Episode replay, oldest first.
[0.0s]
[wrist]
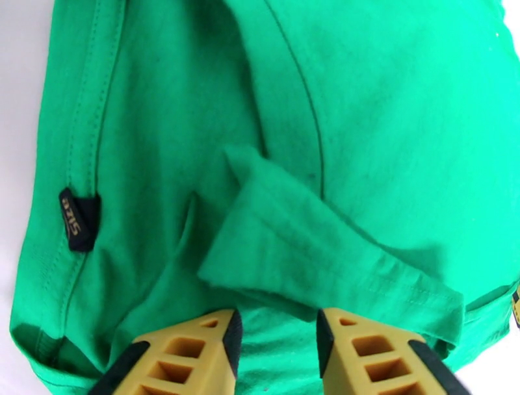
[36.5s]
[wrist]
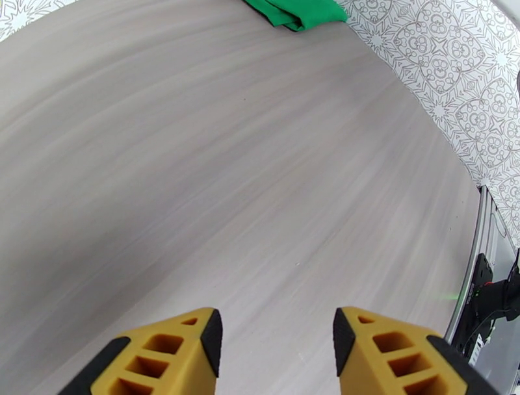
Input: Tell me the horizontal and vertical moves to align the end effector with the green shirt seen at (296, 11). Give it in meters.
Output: 0.047 to the right, then 0.178 up
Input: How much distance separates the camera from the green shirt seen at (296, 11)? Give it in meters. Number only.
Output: 0.365
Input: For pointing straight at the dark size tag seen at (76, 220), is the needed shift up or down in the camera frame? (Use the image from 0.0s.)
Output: up
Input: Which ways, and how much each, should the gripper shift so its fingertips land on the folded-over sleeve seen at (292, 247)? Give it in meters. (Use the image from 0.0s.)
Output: 0.007 to the right, then 0.020 up, then 0.022 forward
